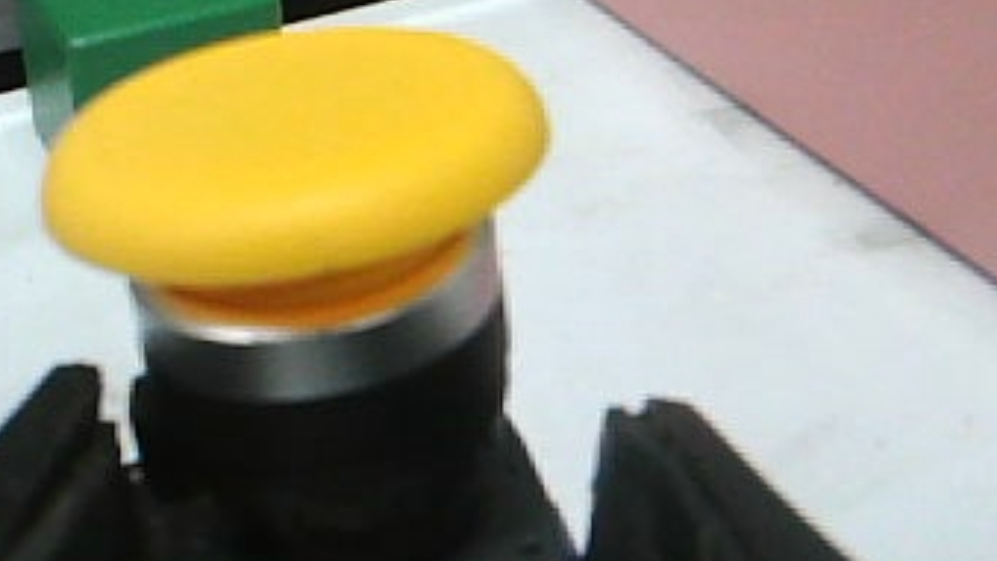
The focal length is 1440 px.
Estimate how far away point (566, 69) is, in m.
0.385
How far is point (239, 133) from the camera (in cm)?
11.1
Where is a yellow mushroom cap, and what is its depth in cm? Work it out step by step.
Pixel: (283, 154)
Edges: (44, 194), (541, 115)
Apparent size = sqrt((541 - 44)**2 + (194 - 115)**2) = 503 px
True size ~ 3.8 cm
Distance from the camera = focal length * true size / apparent size = 1440 * 3.8 / 503 = 10.9 cm
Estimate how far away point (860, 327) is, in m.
0.296
